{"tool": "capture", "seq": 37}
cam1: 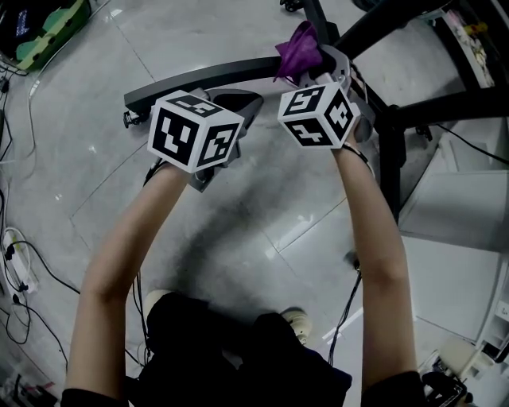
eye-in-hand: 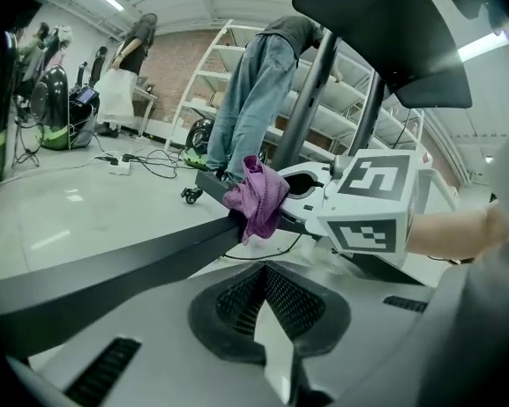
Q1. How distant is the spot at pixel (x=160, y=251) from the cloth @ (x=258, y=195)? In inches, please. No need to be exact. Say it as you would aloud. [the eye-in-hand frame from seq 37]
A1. Four inches

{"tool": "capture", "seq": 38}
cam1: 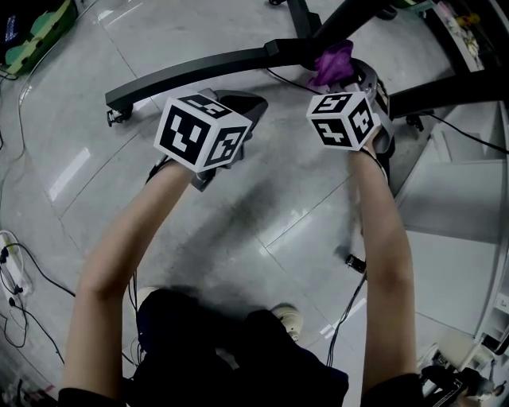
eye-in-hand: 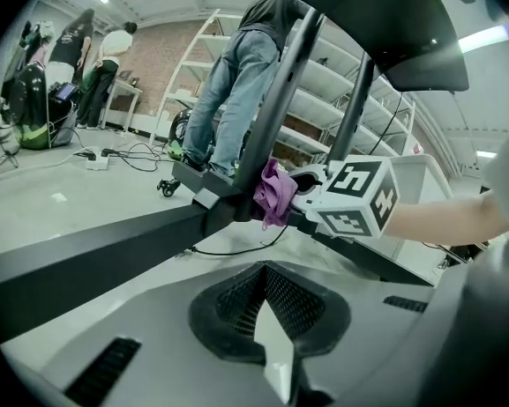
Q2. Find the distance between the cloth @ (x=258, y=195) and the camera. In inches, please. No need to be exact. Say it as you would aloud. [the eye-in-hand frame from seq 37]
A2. Six inches

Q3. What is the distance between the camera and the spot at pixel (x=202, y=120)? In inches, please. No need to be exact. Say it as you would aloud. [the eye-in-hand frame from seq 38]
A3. Twenty-six inches

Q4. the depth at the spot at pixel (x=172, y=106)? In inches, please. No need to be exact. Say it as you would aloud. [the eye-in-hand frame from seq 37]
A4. Seventy-four inches

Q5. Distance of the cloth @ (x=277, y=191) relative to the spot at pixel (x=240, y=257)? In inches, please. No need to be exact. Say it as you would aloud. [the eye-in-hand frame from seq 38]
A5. Seven inches

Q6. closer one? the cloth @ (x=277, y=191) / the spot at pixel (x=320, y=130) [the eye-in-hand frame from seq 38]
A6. The cloth @ (x=277, y=191)

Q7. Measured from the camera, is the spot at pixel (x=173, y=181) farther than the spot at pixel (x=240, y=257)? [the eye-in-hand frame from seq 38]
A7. Yes

